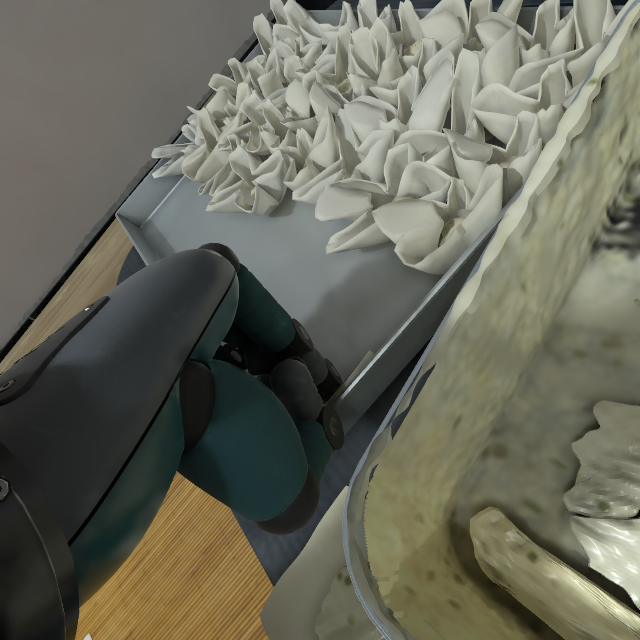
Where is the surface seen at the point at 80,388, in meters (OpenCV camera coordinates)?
(-0.044, 0.013, 0.077)

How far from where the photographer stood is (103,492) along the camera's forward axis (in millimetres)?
70

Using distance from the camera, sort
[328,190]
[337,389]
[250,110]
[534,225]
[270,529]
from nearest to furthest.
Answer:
[270,529]
[534,225]
[337,389]
[328,190]
[250,110]

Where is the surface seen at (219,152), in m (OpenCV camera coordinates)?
(-0.084, -0.140, 0.347)

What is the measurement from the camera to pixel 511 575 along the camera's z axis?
130 mm

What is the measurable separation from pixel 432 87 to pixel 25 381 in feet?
0.720

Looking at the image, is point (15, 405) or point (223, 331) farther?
point (223, 331)

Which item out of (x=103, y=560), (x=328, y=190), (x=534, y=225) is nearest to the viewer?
(x=103, y=560)

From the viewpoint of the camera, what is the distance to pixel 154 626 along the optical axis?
0.515 m

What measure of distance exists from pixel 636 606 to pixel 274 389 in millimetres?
123

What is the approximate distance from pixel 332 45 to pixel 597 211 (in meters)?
0.236

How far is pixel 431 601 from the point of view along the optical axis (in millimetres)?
117

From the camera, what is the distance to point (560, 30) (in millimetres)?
189

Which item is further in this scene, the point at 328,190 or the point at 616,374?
the point at 328,190

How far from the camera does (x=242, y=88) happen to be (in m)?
0.346

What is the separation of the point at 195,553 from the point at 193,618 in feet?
0.223

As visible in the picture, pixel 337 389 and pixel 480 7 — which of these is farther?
pixel 480 7

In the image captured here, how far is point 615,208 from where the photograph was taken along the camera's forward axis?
0.169 meters

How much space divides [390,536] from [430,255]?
10.9 centimetres

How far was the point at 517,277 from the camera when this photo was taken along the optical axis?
0.458 feet

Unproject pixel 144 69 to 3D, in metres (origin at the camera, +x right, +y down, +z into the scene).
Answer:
(-0.357, -0.509, 0.844)

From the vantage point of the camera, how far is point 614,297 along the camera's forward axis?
157mm

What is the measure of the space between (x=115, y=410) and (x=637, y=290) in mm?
175
